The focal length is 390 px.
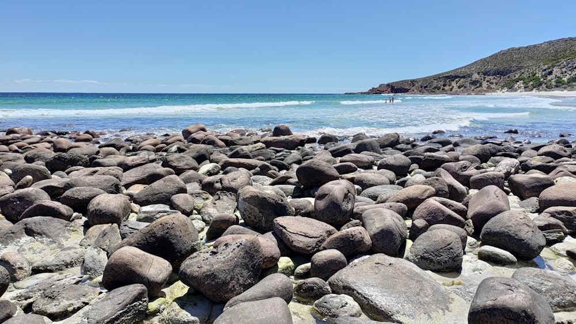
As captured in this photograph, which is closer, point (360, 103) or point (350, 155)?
point (350, 155)

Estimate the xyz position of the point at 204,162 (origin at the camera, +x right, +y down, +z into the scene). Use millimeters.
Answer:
(-1814, 12, 8445)

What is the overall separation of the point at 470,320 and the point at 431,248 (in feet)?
3.49

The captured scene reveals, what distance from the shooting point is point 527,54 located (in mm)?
78375

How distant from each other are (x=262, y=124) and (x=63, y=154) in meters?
12.6

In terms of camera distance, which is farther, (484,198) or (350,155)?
(350,155)

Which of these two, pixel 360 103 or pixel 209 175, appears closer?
pixel 209 175

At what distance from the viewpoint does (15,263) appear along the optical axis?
3.47 meters

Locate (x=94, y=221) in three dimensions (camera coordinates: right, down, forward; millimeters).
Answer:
(-2231, 683, 4492)

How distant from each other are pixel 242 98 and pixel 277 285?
6850cm

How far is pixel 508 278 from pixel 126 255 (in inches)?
115

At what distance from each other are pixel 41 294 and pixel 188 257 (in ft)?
3.74

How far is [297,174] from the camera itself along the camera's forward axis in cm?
591

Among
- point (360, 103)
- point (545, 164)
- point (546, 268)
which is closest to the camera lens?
point (546, 268)

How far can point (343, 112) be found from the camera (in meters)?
27.9

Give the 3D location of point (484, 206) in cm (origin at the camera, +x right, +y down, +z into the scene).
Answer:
(225, 52, 448)

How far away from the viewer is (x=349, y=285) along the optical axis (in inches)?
122

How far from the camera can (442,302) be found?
298 cm

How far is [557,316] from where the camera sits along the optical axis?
282 centimetres

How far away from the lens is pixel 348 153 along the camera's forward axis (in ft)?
30.9

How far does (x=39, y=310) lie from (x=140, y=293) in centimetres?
77

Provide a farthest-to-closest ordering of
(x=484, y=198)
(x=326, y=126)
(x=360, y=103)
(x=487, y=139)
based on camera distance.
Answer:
(x=360, y=103) > (x=326, y=126) > (x=487, y=139) > (x=484, y=198)

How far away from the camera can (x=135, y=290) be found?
112 inches
